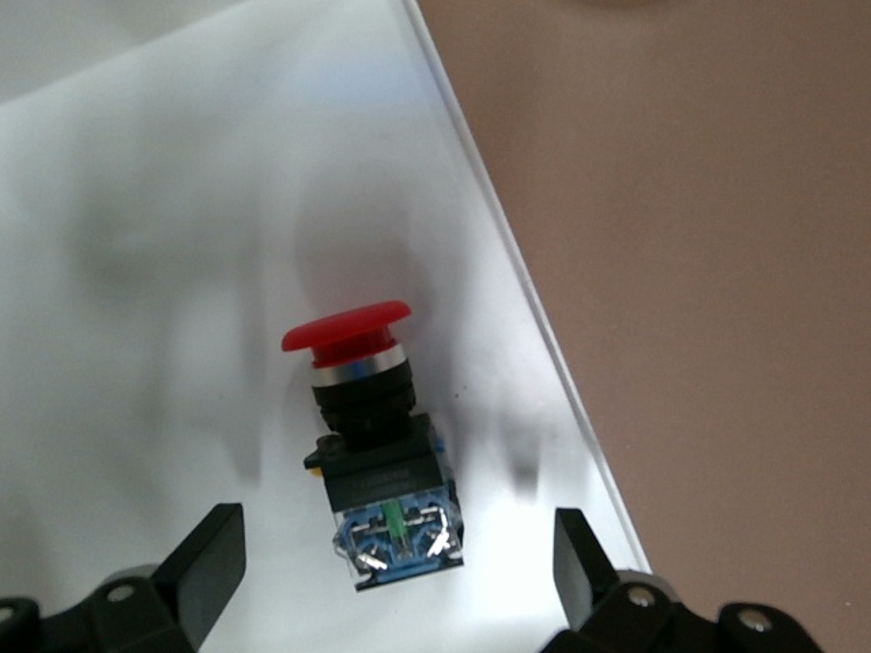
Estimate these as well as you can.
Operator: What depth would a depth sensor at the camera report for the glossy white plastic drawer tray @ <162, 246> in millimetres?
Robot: ~185 millimetres
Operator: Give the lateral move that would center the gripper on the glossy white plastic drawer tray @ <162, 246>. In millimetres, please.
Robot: 86 millimetres left
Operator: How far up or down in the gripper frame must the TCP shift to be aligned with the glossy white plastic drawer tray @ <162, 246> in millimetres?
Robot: 86 millimetres up
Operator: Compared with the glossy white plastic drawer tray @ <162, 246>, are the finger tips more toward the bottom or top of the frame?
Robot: bottom
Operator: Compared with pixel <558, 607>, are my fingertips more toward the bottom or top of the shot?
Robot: top
